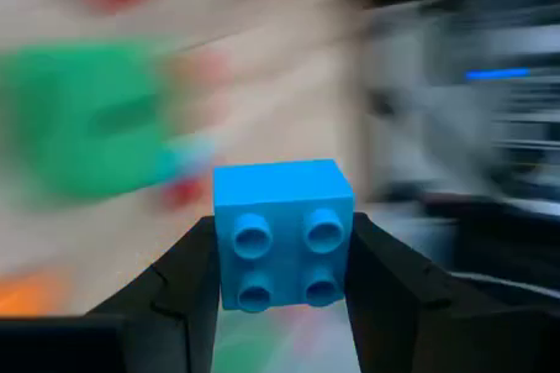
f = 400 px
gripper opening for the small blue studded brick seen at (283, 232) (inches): 1.2
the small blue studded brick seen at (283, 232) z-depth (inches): 3.5
